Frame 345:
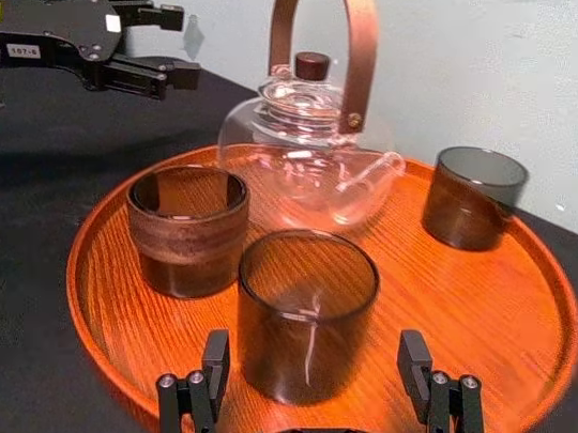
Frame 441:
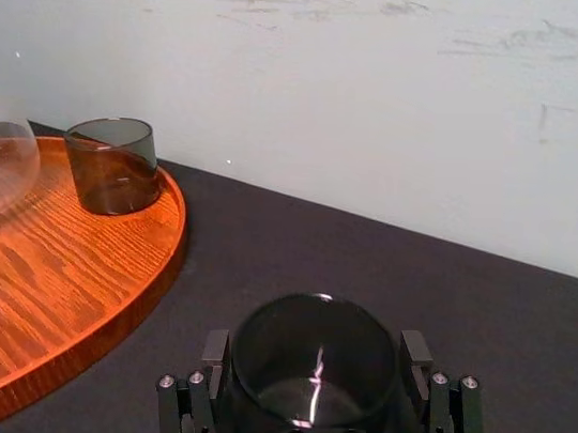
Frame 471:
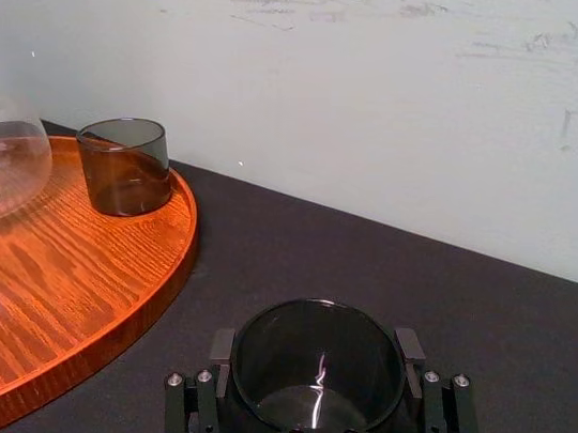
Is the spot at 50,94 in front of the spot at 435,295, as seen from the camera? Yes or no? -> No.
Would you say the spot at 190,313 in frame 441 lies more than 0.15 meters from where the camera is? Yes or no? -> Yes.
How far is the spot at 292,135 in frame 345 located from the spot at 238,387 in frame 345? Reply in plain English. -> My estimate is 0.167 meters.
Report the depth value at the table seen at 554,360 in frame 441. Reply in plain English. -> The table seen at 554,360 in frame 441 sits about 0.235 meters away.
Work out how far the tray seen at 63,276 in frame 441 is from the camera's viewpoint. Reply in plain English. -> Depth: 0.279 meters.
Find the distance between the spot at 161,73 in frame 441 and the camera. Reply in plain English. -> Roughly 0.413 meters.
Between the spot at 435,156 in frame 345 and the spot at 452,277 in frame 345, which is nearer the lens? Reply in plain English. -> It looks like the spot at 452,277 in frame 345 is nearer.
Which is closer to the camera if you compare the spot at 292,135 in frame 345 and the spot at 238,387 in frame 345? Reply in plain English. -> Looks like the spot at 238,387 in frame 345.
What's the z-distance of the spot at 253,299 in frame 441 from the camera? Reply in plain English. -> It's 0.271 meters away.
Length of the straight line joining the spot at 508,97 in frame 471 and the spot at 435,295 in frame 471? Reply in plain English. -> ~0.143 meters
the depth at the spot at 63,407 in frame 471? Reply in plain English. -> Somewhere near 0.200 meters.
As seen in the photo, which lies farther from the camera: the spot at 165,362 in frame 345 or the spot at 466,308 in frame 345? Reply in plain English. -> That's the spot at 466,308 in frame 345.
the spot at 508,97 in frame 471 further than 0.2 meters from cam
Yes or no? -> Yes.
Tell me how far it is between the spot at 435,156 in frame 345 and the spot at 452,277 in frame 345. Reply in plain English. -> Just about 0.202 meters.
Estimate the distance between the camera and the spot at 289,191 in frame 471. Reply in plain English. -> 0.402 meters.
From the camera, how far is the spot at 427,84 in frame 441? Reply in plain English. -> The spot at 427,84 in frame 441 sits about 0.304 meters away.
